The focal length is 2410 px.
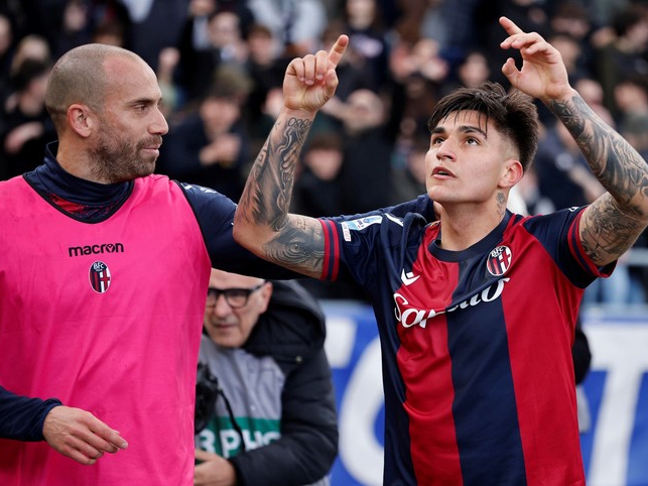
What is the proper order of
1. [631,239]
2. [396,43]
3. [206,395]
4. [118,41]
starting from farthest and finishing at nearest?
[396,43] > [118,41] > [206,395] > [631,239]

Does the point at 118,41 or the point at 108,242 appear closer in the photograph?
the point at 108,242

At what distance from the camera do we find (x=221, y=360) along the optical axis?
10674 mm

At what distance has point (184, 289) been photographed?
347 inches

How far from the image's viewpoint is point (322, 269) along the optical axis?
872 centimetres

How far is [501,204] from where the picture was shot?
871 cm

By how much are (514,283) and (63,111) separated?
1.94 m

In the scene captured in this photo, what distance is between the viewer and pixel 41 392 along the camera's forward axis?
8521 mm

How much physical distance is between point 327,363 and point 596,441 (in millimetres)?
6446

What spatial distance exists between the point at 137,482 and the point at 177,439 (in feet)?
0.89

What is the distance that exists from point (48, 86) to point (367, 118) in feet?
44.8

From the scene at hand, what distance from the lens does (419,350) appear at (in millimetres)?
8327

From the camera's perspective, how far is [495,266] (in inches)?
329

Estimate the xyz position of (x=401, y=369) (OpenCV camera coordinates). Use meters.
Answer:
(0.27, 0.44, 8.39)

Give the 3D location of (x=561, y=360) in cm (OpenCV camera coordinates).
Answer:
(81, 40, 816)

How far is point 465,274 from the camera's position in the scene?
838 cm

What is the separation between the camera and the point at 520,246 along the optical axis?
839 centimetres

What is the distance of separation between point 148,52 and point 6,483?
14995 millimetres

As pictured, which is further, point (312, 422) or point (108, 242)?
point (312, 422)

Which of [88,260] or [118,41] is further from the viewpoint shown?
[118,41]

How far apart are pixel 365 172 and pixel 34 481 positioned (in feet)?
40.4

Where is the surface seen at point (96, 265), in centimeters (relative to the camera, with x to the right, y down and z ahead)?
(-82, 8, 861)

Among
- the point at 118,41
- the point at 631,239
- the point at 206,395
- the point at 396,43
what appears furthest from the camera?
the point at 396,43
